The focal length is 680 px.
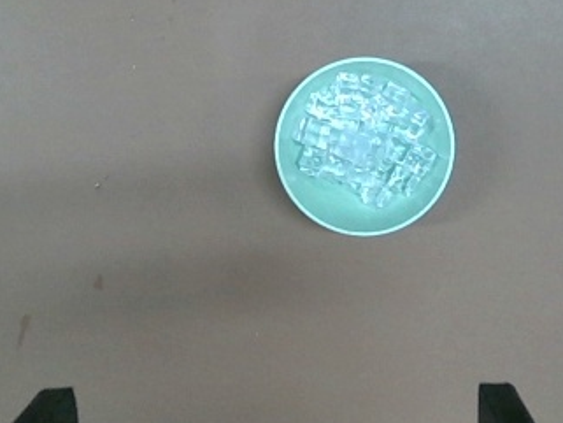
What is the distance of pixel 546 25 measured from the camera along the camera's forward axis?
1.693 ft

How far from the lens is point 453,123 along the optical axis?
0.542 meters

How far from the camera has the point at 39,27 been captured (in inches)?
22.25

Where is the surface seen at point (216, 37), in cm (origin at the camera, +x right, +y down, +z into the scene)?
(-5.3, -14.2, 55.0)

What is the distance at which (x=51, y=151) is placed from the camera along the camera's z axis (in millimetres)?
587

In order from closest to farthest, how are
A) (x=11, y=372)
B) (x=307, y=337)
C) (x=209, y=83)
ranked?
1. (x=209, y=83)
2. (x=307, y=337)
3. (x=11, y=372)

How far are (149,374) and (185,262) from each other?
109mm

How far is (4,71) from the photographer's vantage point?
0.577 m

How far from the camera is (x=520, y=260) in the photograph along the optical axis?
1.835 ft

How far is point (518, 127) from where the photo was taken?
1.758 ft

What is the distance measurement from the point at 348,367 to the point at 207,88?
0.267 metres

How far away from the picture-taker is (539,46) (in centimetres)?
52.0

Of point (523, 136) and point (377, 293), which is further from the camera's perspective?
point (377, 293)

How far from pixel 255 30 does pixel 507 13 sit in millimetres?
203

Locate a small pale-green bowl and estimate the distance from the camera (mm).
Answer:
[286, 150], 531 mm

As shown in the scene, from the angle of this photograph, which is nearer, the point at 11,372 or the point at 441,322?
the point at 441,322

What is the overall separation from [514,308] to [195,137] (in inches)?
11.94

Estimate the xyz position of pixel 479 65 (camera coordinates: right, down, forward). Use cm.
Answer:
(15.9, -11.7, 52.9)
